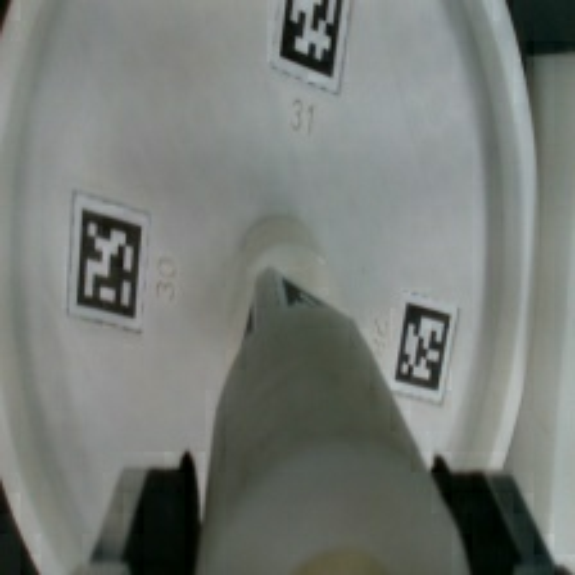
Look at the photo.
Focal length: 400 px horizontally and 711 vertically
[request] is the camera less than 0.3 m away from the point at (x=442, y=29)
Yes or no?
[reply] Yes.
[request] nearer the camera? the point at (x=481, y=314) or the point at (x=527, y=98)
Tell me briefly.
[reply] the point at (x=527, y=98)
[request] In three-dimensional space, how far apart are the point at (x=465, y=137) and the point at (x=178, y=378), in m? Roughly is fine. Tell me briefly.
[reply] They're about 0.12 m apart.
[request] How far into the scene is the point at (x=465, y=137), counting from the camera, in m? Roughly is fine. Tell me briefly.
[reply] That's 0.16 m.
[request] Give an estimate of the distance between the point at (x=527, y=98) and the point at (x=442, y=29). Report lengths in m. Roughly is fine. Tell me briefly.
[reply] Estimated: 0.03 m.
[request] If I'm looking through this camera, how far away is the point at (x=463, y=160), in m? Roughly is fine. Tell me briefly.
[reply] About 0.16 m.
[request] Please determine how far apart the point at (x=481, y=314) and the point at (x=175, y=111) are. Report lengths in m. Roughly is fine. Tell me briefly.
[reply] That's roughly 0.13 m.
